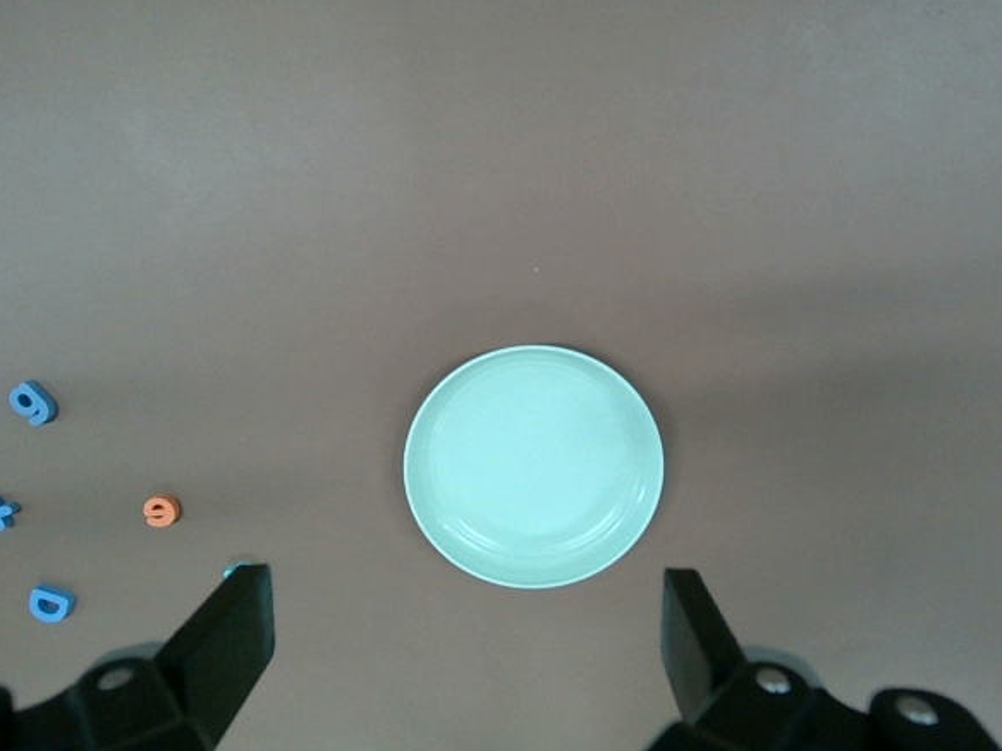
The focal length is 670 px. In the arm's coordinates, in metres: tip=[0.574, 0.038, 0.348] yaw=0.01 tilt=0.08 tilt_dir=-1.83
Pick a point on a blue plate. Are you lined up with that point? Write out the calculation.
Blue plate: pixel (535, 449)
Going straight down, the gripper lands at: (508, 332)
Offset right in the picture ~ 0.019 m
Offset up in the picture ~ -0.093 m
Picture right, in the arm's axes = (cos(yaw), sin(yaw)) = (cos(0.01), sin(0.01)) = (1.000, 0.010)
Picture up, in the arm's axes = (-sin(yaw), cos(yaw)) = (-0.010, 1.000)
Move = offset right * picture right + offset up * picture up = 0.019 * (1.000, 0.010) + (-0.093) * (-0.010, 1.000) = (0.020, -0.093) m
Goal = tip + move = (0.574, 0.038) + (0.020, -0.093) = (0.594, -0.055) m
Distance to move = sqrt(0.020**2 + (-0.093)**2) = 0.095 m
Lined up (within 0.02 m)? 0.095 >= 0.02, so no
